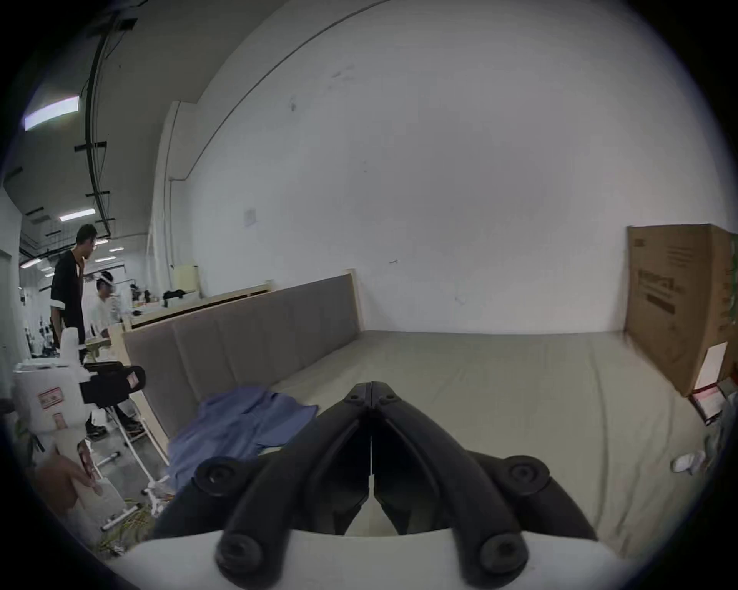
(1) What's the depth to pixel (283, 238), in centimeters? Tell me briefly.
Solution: Along the camera's viewing axis, pixel (283, 238) is 160.0 centimeters out.
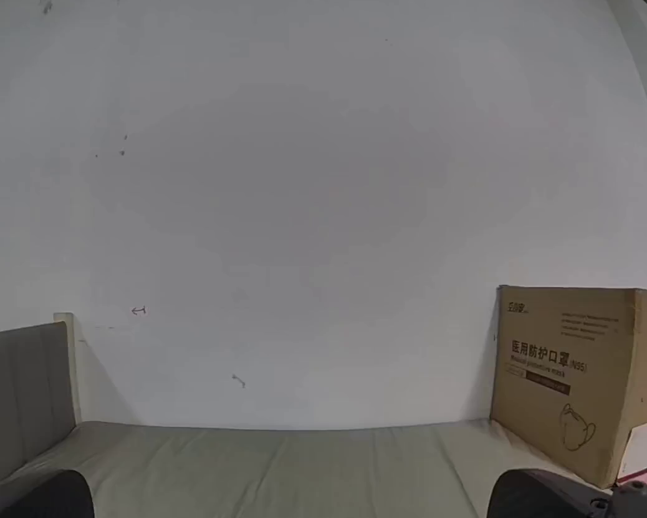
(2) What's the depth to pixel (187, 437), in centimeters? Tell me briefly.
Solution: Along the camera's viewing axis, pixel (187, 437) is 93.4 centimeters out.
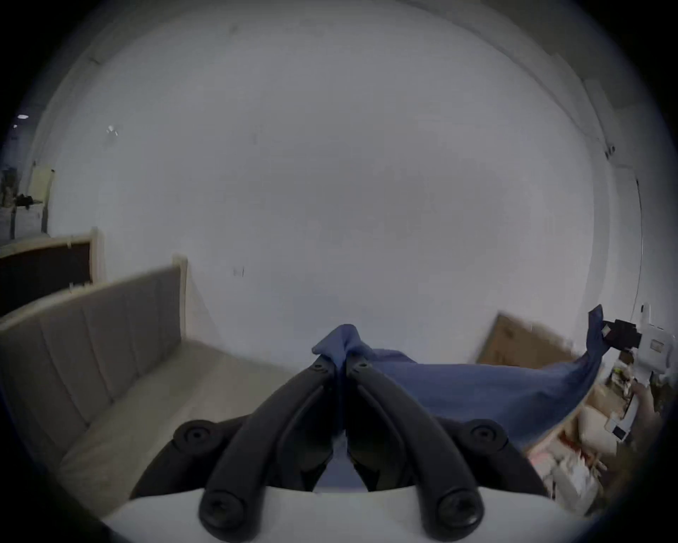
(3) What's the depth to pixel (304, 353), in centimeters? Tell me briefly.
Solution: Along the camera's viewing axis, pixel (304, 353) is 80.4 centimeters out.
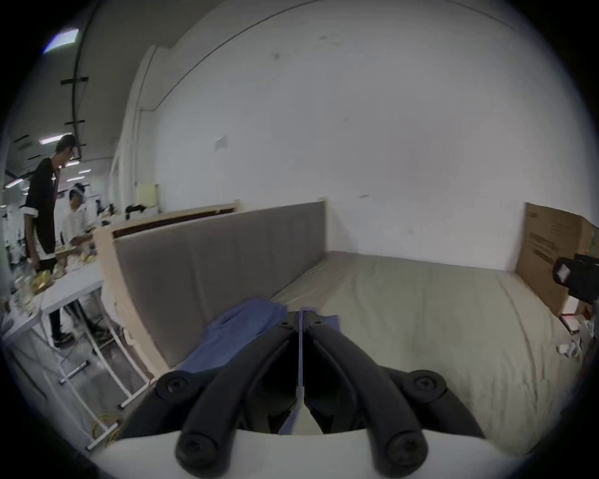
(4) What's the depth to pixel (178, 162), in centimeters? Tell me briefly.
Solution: Along the camera's viewing axis, pixel (178, 162) is 211.8 centimeters out.
